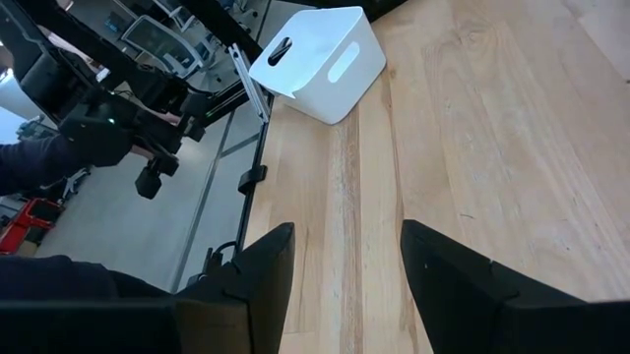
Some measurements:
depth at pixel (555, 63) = 11.2 inches
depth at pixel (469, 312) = 2.6 inches
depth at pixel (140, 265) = 96.5 inches
